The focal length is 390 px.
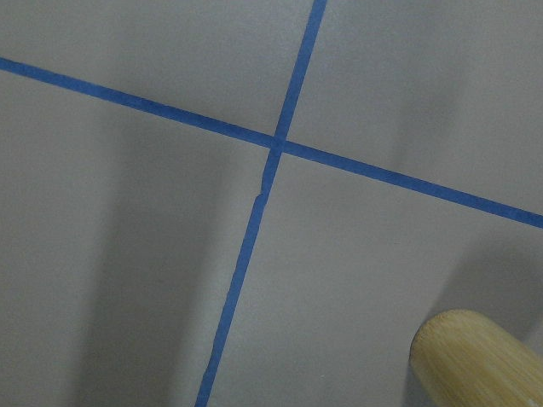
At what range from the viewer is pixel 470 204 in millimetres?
324

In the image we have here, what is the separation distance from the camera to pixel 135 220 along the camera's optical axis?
331 millimetres

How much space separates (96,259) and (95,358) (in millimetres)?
89

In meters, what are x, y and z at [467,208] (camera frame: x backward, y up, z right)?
(-0.324, -0.004, 0.161)

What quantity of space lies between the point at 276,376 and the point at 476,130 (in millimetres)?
265

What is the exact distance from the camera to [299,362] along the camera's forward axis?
34.1 cm

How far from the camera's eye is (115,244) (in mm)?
333

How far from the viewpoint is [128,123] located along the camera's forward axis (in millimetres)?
322

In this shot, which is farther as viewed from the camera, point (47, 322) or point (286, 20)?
point (47, 322)

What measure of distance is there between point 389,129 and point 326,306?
15.6 centimetres

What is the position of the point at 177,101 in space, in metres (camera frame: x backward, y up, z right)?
(-0.320, 0.083, -0.076)

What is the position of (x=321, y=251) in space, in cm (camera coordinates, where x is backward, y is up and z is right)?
(-33.1, -4.0, 4.2)

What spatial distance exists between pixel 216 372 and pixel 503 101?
0.329m

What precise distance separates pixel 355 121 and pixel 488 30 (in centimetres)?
12.6

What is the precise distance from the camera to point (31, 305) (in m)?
0.341

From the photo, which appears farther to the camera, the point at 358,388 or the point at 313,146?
the point at 358,388

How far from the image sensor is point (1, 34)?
31.7 centimetres

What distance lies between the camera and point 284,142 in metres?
0.322

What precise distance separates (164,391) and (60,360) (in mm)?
96

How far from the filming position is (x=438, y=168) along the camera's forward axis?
32.1cm
